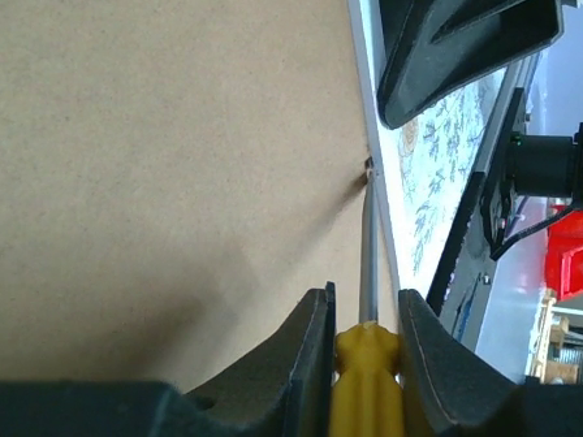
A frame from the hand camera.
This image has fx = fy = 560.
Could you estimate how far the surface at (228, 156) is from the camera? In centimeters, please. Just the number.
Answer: 15.1
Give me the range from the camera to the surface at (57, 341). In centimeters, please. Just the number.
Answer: 11.0
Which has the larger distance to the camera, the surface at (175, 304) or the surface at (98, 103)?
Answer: surface at (175, 304)
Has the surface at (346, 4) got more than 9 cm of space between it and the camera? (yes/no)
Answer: yes
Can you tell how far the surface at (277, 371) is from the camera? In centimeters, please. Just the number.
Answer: 8.8
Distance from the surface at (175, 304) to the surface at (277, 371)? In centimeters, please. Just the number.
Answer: 5.5
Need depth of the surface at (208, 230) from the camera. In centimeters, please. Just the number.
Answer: 14.5
